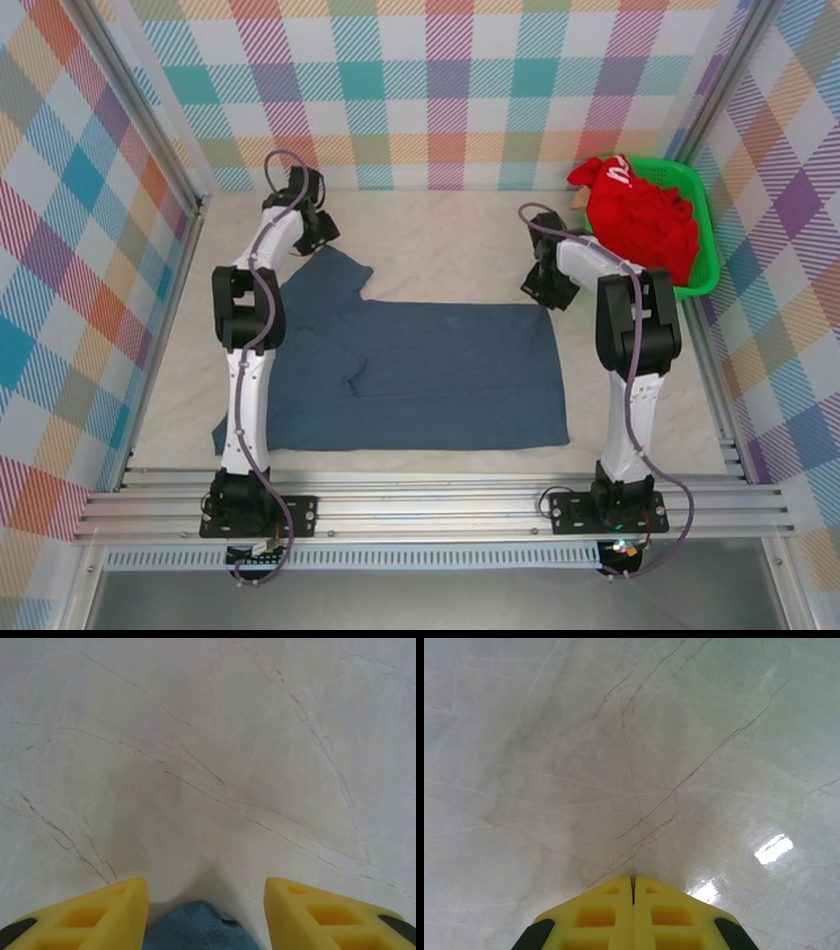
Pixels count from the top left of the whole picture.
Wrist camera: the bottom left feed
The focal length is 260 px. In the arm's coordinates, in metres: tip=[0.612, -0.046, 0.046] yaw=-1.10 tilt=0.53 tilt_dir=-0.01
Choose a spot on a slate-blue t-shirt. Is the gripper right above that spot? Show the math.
Slate-blue t-shirt: pixel (198, 931)
Going straight down, the gripper lands at: (196, 877)
Gap right in the picture ~ 0.001 m
Gap up in the picture ~ -0.022 m
Picture right, in the arm's axes = (cos(yaw), sin(yaw)) = (cos(-1.10), sin(-1.10)) = (0.454, -0.891)
Picture up, in the arm's axes = (-sin(yaw), cos(yaw)) = (0.891, 0.454)
Move = gap right * picture right + gap up * picture up = 0.001 * (0.454, -0.891) + (-0.022) * (0.891, 0.454) = (-0.019, -0.011) m
New position = tip + move = (0.612, -0.046) + (-0.019, -0.011) = (0.593, -0.057) m
Length of the move = sqrt((-0.019)**2 + (-0.011)**2) = 0.022 m
Lined up (within 0.02 m)? 0.022 >= 0.02, so no
